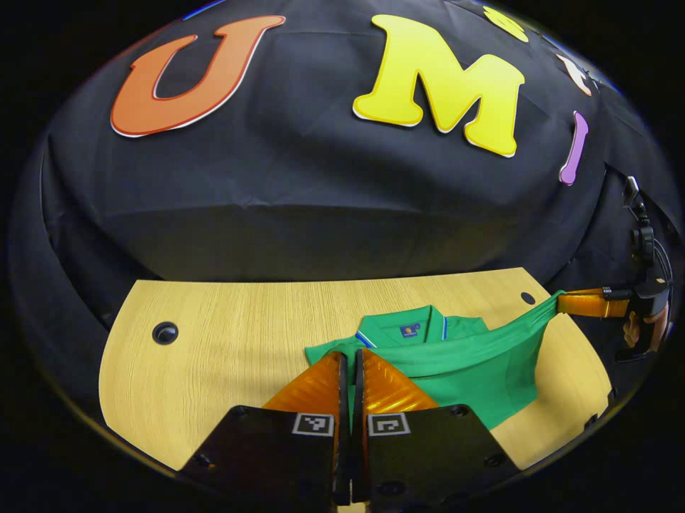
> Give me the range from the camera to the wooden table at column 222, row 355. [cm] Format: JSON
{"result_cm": 27.2}
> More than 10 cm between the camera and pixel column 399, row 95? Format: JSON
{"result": true}
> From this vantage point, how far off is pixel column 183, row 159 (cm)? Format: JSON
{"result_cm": 25.3}
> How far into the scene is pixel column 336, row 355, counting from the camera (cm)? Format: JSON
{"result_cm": 13.3}
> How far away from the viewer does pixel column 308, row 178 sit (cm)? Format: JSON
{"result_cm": 32.0}
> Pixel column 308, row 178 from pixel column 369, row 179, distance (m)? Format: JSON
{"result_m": 0.094}
